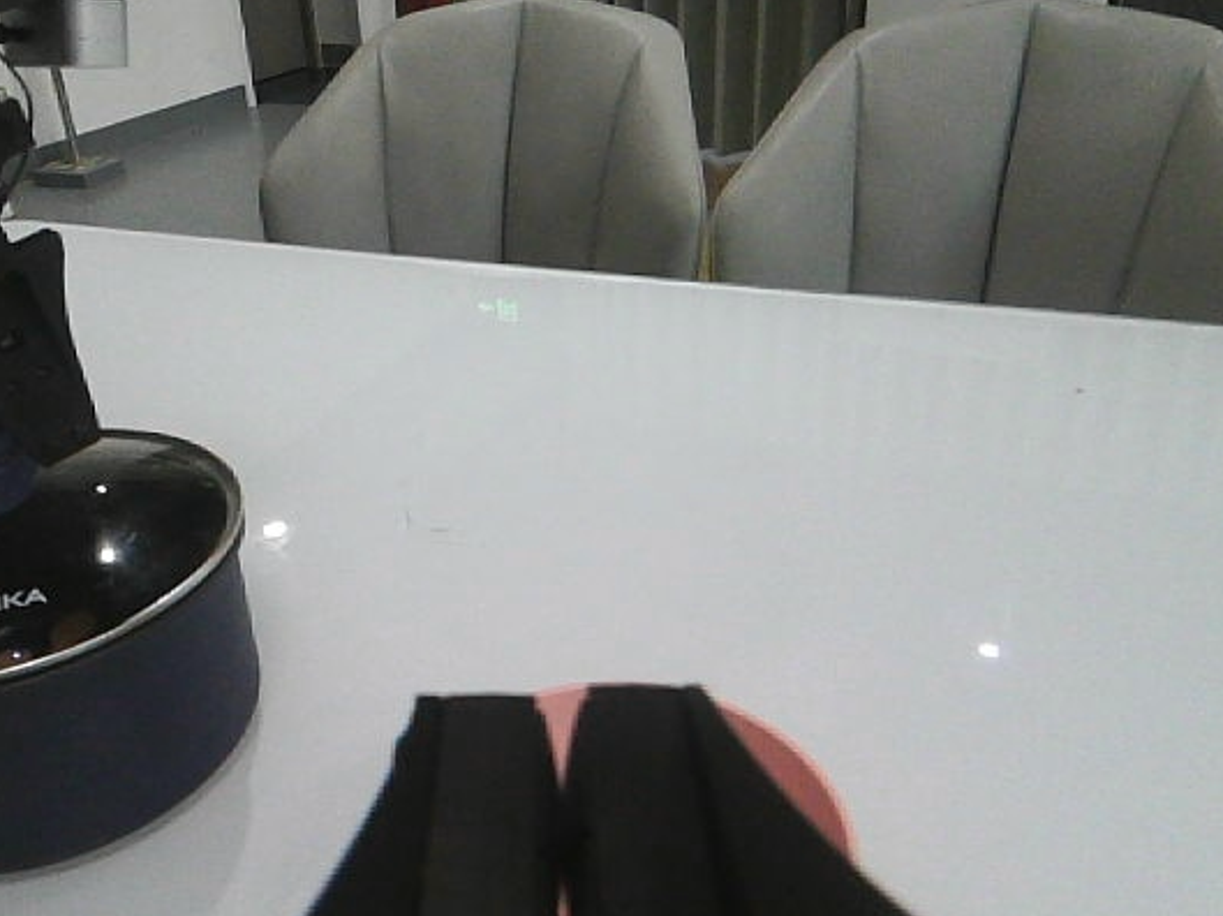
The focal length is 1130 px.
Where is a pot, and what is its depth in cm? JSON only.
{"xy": [28, 676], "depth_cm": 35.7}
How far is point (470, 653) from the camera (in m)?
0.502
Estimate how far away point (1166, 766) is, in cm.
42.7
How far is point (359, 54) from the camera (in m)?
1.251
